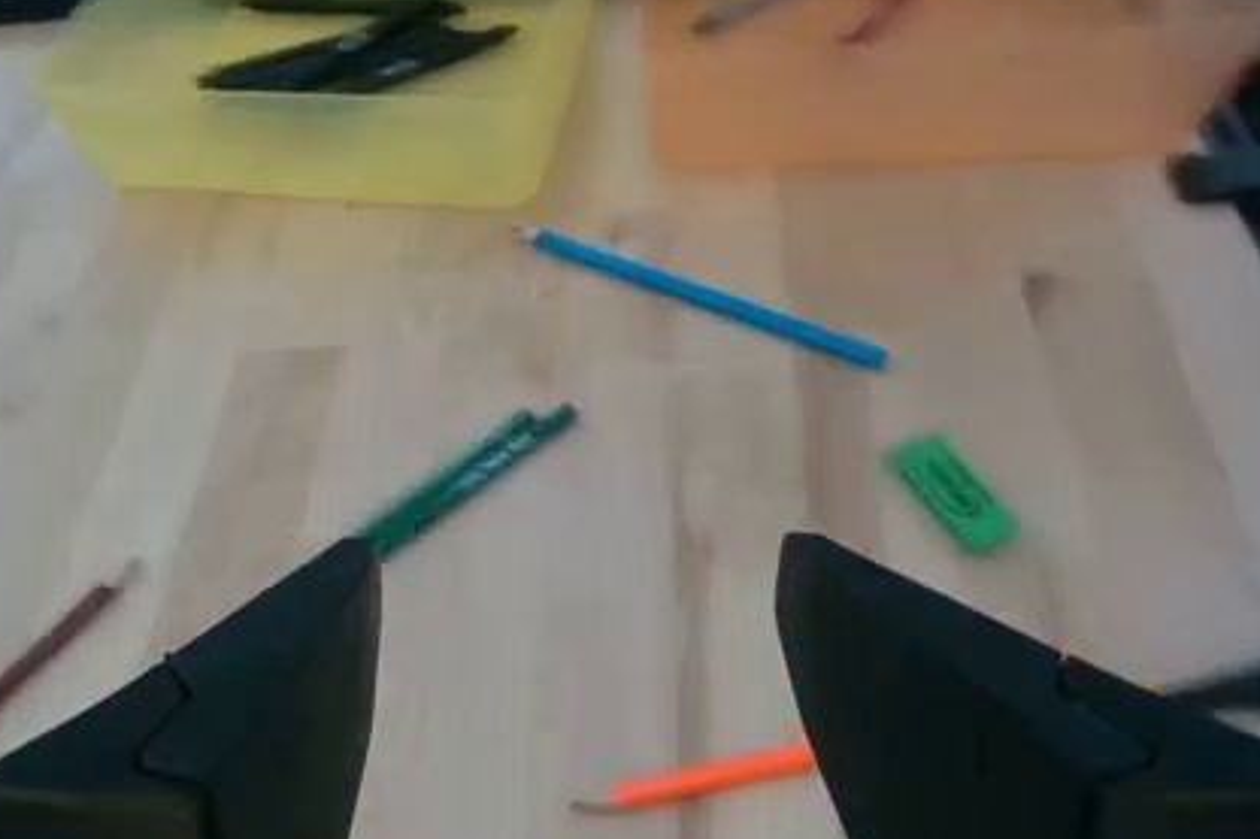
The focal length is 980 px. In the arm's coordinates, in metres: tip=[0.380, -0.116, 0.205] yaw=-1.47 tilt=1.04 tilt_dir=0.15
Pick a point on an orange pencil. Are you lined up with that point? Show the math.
Orange pencil: pixel (785, 758)
Going straight down, the gripper lands: below the picture
Offset right in the picture ≈ 0.058 m
Offset up in the picture ≈ 0.053 m
Picture right, in the arm's axes = (cos(yaw), sin(yaw)) = (cos(-1.47), sin(-1.47)) = (0.101, -0.995)
Picture up, in the arm's axes = (-sin(yaw), cos(yaw)) = (0.995, 0.101)
Move = offset right · picture right + offset up · picture up = 0.058 · (0.101, -0.995) + 0.053 · (0.995, 0.101) = (0.059, -0.052) m
Goal = tip + move = (0.380, -0.116) + (0.059, -0.052) = (0.439, -0.168) m
Length of the move = √(0.059² + (-0.052)²) = 0.079 m
Lined up (within 0.02 m)? 0.079 ≥ 0.02, so no
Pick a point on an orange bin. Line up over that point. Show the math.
Orange bin: pixel (1055, 89)
Going straight down, the gripper lands: below the picture
Offset right in the picture ≈ 0.210 m
Offset up in the picture ≈ 0.309 m
Picture right, in the arm's axes = (cos(yaw), sin(yaw)) = (cos(-1.47), sin(-1.47)) = (0.101, -0.995)
Picture up, in the arm's axes = (-sin(yaw), cos(yaw)) = (0.995, 0.101)
Move = offset right · picture right + offset up · picture up = 0.210 · (0.101, -0.995) + 0.309 · (0.995, 0.101) = (0.329, -0.178) m
Goal = tip + move = (0.380, -0.116) + (0.329, -0.178) = (0.709, -0.294) m
Length of the move = √(0.329² + (-0.178)²) = 0.374 m
Already lined up (within 0.02 m)? 0.374 ≥ 0.02, so no
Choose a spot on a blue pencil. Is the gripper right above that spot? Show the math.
Blue pencil: pixel (795, 328)
Going straight down, the gripper lands: below the picture
Offset right in the picture ≈ 0.091 m
Offset up in the picture ≈ 0.223 m
Picture right, in the arm's axes = (cos(yaw), sin(yaw)) = (cos(-1.47), sin(-1.47)) = (0.101, -0.995)
Picture up, in the arm's axes = (-sin(yaw), cos(yaw)) = (0.995, 0.101)
Move = offset right · picture right + offset up · picture up = 0.091 · (0.101, -0.995) + 0.223 · (0.995, 0.101) = (0.231, -0.068) m
Goal = tip + move = (0.380, -0.116) + (0.231, -0.068) = (0.611, -0.184) m
Length of the move = √(0.231² + (-0.068)²) = 0.241 m
Lined up (within 0.02 m)? 0.241 ≥ 0.02, so no
